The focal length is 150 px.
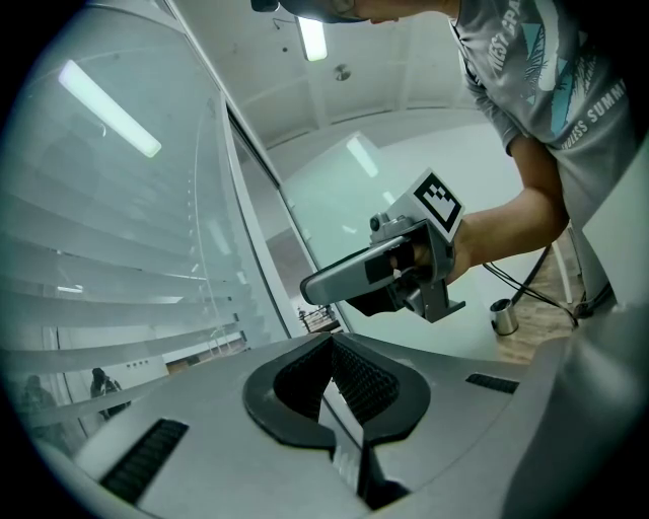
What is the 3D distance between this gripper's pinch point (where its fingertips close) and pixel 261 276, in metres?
0.154

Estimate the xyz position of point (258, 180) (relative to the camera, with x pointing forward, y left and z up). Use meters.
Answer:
(2.026, 1.032, 1.164)

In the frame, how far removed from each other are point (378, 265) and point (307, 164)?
1445 mm

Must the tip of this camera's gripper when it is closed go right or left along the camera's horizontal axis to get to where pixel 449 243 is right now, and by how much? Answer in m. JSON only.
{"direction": "right", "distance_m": 0.112}

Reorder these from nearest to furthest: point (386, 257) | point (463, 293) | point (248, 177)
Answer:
point (386, 257) < point (463, 293) < point (248, 177)

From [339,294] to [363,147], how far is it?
1.395 meters

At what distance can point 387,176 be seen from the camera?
3.418 feet

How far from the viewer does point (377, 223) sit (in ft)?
0.645

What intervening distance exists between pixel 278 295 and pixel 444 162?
2.445m

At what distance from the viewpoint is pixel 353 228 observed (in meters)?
1.123

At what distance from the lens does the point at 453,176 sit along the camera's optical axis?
1463 mm

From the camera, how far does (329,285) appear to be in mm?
147

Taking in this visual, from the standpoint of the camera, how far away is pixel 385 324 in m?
1.109

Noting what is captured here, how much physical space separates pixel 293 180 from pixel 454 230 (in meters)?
1.445

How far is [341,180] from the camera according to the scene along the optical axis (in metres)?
1.161

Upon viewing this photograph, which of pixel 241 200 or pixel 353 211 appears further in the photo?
pixel 353 211

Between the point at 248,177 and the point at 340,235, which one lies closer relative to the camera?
the point at 340,235

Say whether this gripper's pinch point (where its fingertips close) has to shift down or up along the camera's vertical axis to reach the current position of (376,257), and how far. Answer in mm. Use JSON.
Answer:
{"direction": "up", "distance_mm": 54}

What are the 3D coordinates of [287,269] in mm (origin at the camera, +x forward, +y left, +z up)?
(2588, 689, -176)

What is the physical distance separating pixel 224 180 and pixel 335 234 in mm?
947

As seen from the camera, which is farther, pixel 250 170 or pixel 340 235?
pixel 250 170

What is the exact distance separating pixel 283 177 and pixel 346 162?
1.236 m

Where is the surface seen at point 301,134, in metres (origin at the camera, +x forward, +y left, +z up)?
(2.115, 0.428, 2.071)

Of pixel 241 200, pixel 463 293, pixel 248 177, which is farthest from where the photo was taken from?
pixel 248 177

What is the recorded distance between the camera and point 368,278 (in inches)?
5.65

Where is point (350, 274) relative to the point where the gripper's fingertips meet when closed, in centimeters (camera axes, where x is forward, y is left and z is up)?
(3.5, -1.4, 3.9)

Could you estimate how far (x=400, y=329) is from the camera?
3.563ft
